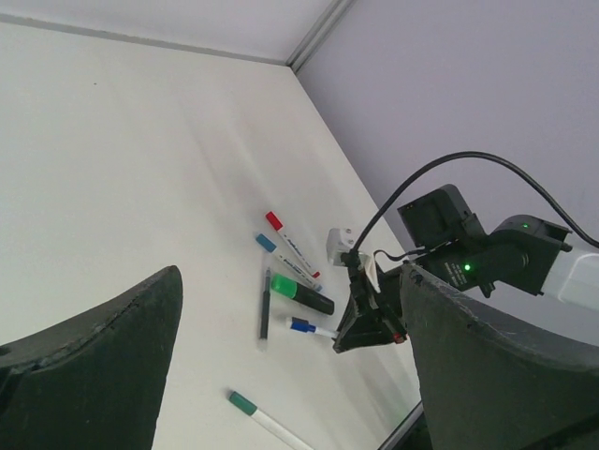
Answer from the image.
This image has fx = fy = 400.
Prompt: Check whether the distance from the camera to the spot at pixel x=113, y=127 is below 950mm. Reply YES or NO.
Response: YES

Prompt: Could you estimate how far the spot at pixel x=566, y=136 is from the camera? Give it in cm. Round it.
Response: I'd say 65cm.

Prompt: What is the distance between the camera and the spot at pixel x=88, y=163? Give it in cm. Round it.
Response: I'd estimate 48cm.

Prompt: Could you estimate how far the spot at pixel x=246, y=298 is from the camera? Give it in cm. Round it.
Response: 52cm, roughly.

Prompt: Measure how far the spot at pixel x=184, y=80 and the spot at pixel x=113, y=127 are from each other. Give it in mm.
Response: Roughly 188mm.

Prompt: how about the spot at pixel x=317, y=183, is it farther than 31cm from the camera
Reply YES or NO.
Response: YES

